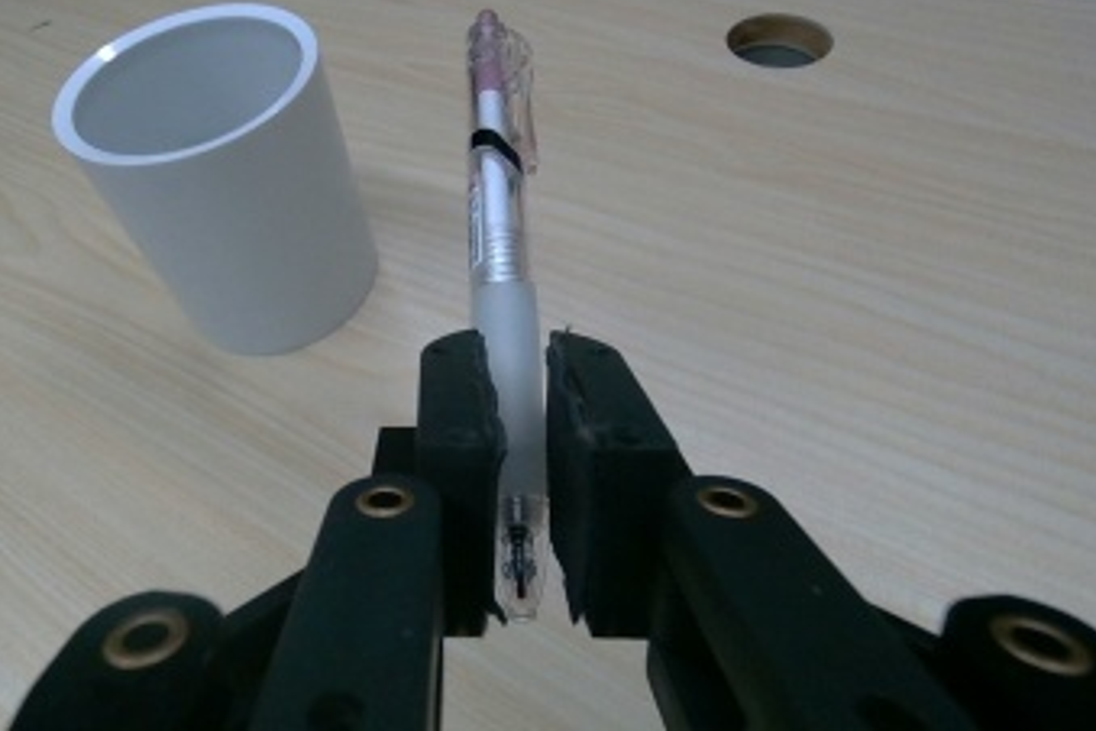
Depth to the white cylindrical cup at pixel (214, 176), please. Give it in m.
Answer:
Its depth is about 0.202 m.
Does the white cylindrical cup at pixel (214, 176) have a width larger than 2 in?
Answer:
yes
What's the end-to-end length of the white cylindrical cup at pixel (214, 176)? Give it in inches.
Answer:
My estimate is 4.9 in.
